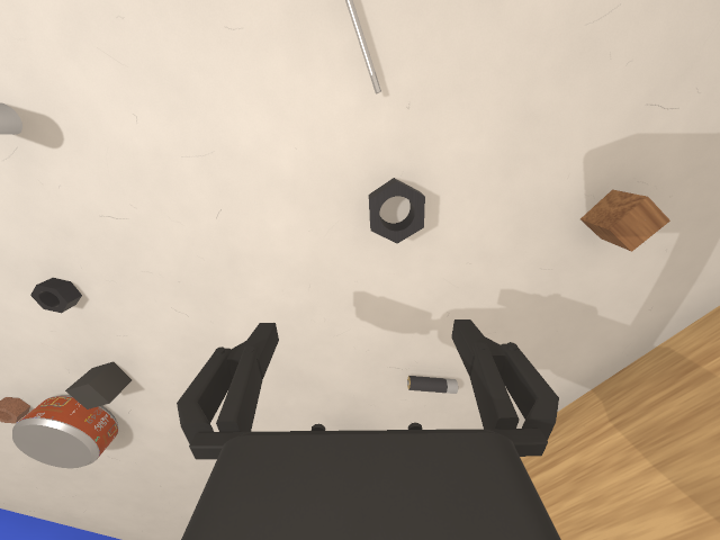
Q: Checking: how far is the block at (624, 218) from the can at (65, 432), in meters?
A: 0.533
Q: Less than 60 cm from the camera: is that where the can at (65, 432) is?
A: yes
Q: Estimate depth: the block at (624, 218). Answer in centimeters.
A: 18.1
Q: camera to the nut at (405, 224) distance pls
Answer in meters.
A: 0.199
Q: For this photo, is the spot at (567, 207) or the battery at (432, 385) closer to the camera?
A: spot at (567, 207)
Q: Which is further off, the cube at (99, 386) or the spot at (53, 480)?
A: spot at (53, 480)
